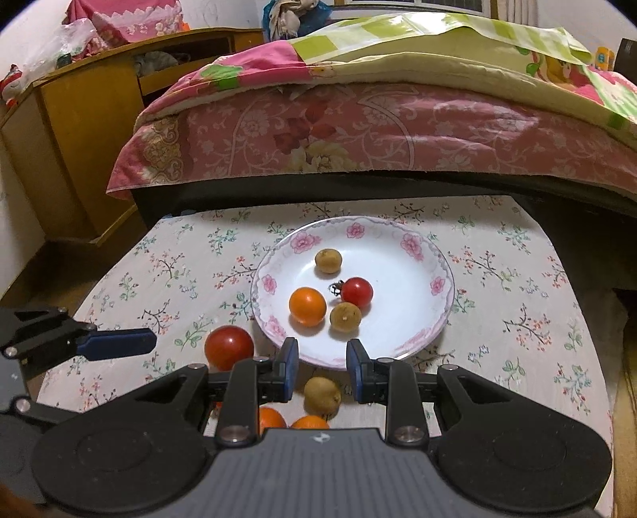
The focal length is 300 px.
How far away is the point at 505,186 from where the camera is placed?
0.323 metres

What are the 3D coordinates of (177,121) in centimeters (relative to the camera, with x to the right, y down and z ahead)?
(-21.8, -23.6, 37.0)

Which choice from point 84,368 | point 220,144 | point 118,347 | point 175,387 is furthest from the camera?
point 220,144

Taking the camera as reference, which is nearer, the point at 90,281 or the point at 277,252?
the point at 277,252

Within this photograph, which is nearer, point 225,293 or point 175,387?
point 175,387

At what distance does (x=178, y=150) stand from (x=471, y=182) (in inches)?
16.80

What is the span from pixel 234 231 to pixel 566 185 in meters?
0.474

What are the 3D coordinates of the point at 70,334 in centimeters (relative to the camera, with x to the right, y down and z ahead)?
(-15.0, 3.5, 12.9)

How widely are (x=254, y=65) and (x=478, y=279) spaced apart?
38.2 cm

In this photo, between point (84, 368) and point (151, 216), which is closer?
point (84, 368)

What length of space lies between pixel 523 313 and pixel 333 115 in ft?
1.023

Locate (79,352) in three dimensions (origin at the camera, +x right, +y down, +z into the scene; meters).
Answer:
(-0.146, 0.045, 0.131)

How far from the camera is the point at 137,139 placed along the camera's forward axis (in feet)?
1.262

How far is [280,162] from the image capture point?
0.371 metres

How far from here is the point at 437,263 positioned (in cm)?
26.9

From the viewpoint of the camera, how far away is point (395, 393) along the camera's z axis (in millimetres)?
76

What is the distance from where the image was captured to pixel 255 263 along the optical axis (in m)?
0.342

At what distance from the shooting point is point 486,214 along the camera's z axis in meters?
0.336

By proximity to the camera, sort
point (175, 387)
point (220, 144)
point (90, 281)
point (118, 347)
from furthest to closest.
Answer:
point (90, 281)
point (220, 144)
point (118, 347)
point (175, 387)

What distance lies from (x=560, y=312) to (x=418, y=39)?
37.1 cm

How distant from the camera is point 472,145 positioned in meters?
0.298

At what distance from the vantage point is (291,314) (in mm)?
260

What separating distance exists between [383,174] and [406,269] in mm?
137
